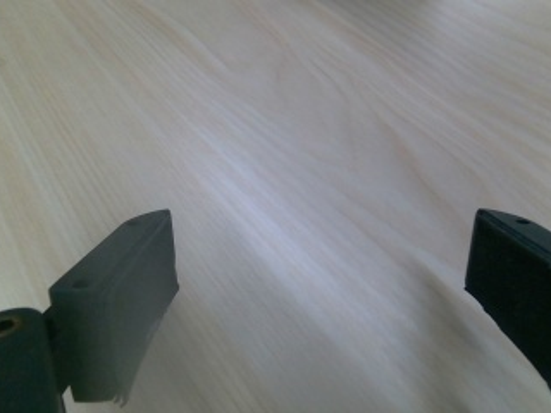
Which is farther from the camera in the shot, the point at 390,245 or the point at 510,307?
the point at 390,245

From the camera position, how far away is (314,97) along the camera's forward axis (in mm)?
154

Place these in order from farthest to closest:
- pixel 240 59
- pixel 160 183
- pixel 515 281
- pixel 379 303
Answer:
pixel 240 59
pixel 160 183
pixel 379 303
pixel 515 281

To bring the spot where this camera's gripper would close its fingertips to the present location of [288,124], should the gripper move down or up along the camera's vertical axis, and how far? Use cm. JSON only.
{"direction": "up", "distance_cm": 4.1}

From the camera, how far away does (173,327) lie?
11.0cm

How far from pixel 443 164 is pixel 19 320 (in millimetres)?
131

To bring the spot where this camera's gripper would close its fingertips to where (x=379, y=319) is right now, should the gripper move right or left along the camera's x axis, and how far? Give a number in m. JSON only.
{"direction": "right", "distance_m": 0.018}

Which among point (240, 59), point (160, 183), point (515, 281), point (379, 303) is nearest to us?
point (515, 281)

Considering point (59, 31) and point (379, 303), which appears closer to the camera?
point (379, 303)

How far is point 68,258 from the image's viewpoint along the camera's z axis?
0.403 feet

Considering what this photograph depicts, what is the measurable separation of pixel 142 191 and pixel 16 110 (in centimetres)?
7.4

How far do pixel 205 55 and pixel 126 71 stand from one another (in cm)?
3.6

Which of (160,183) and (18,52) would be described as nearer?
(160,183)

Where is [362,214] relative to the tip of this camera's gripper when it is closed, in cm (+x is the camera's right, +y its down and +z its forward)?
(1.7, -0.6, 1.4)

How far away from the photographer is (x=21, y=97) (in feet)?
0.53

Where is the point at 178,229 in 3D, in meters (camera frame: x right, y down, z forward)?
(-0.033, 0.008, 0.126)

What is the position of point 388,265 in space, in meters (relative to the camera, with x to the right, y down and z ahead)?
(0.036, 0.019, 0.117)

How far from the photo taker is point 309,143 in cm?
14.2

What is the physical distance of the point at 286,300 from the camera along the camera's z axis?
0.370 ft

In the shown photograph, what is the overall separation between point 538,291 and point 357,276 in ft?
0.19

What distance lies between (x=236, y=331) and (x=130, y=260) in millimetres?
47

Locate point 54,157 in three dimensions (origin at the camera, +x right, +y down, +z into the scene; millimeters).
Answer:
(-85, -19, 145)

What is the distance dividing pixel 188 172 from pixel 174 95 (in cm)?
4.2

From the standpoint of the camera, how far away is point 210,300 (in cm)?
11.4

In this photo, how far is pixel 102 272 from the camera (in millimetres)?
68

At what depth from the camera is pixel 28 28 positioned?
0.19m

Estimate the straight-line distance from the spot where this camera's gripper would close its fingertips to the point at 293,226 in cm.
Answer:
1.4
